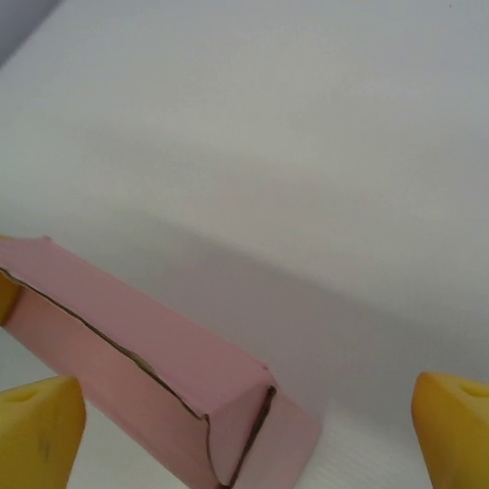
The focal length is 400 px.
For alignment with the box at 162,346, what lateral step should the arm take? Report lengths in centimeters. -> From here, 2.6 centimeters left.
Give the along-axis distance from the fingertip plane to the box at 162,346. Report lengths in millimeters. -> 27 millimeters ahead.
